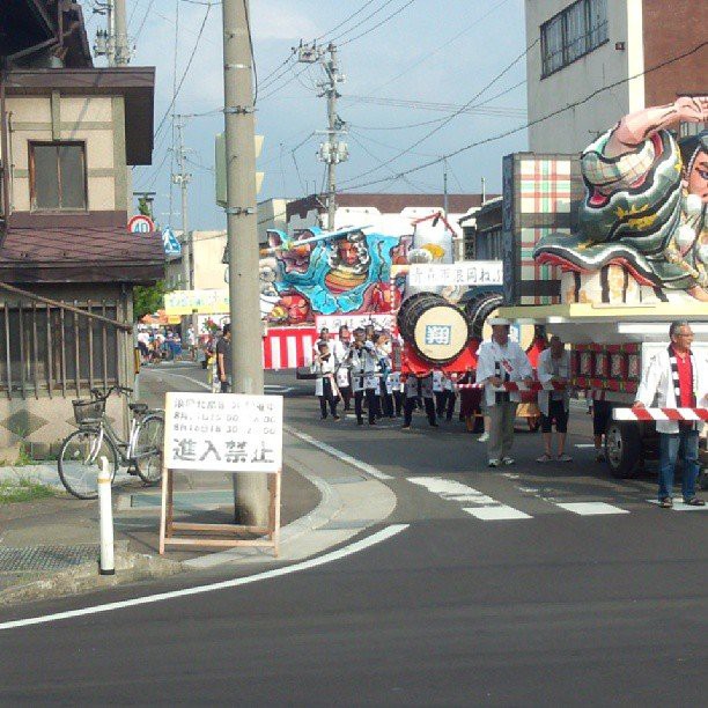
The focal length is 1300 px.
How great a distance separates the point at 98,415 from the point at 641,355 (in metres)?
5.96

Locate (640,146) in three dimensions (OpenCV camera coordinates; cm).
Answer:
(330, -240, 1501)

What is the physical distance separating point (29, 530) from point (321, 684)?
6222 mm

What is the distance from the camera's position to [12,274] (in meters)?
16.4

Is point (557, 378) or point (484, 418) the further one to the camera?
point (484, 418)

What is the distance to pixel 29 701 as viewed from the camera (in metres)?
6.28

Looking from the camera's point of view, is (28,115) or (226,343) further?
(226,343)

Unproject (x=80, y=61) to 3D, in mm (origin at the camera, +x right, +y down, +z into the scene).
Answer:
(-5234, -5588, 24891)

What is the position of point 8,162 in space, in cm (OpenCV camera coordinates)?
(-460, -255, 1734)

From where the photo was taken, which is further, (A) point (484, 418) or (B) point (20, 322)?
(A) point (484, 418)

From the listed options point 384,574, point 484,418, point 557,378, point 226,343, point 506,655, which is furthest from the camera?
point 226,343

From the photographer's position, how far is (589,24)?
39062 millimetres

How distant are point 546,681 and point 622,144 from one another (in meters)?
9.76

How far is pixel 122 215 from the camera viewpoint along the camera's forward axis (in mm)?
18078

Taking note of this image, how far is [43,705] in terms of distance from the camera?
20.4ft

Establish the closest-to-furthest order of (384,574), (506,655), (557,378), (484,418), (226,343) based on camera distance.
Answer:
(506,655) → (384,574) → (557,378) → (484,418) → (226,343)

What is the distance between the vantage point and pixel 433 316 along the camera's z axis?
22922 millimetres

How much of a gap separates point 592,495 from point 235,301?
14.6 ft

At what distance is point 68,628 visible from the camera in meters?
8.00

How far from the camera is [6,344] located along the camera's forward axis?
1677cm

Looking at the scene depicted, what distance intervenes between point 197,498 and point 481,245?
3403cm

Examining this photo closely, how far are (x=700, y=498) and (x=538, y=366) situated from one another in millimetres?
3905

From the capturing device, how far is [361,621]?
26.0 feet
